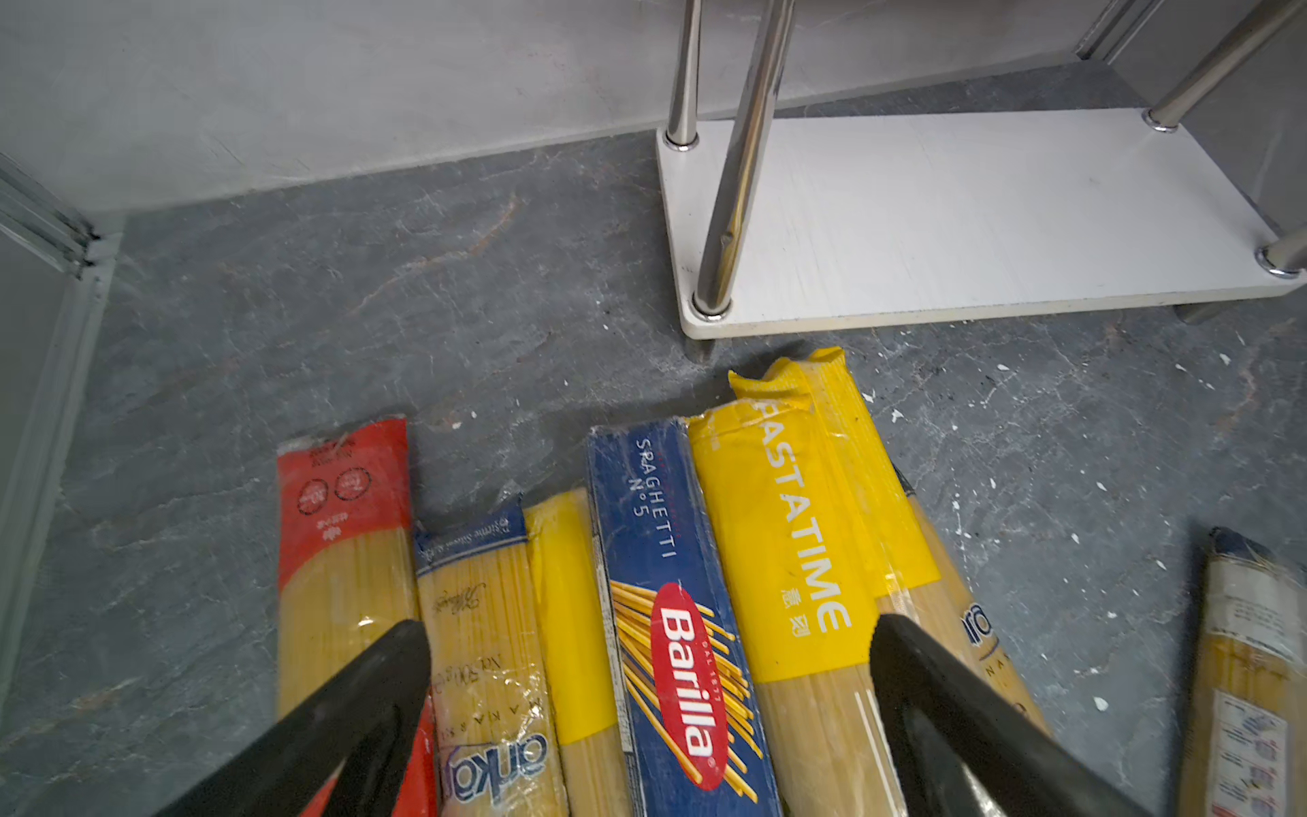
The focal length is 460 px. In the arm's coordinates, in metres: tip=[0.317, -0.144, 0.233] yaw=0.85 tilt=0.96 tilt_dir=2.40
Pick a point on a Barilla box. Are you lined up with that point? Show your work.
Barilla box: pixel (657, 538)
Going straight down, the gripper lands at: (639, 652)
Offset right in the picture: about 0.010 m
Offset up in the picture: about 0.053 m
Picture right, in the arm's axes = (cos(yaw), sin(yaw)) = (cos(0.85), sin(0.85)) = (0.660, 0.751)
Picture up, in the arm's axes = (-sin(yaw), cos(yaw)) = (-0.751, 0.660)
Move = offset right * picture right + offset up * picture up = 0.010 * (0.660, 0.751) + 0.053 * (-0.751, 0.660) = (-0.033, 0.042) m
New position = tip + move = (0.317, -0.144) + (-0.033, 0.042) = (0.284, -0.102) m
Length of the move = sqrt((-0.033)^2 + 0.042^2) = 0.053 m
Lined up (within 0.02 m)? 0.053 >= 0.02, so no
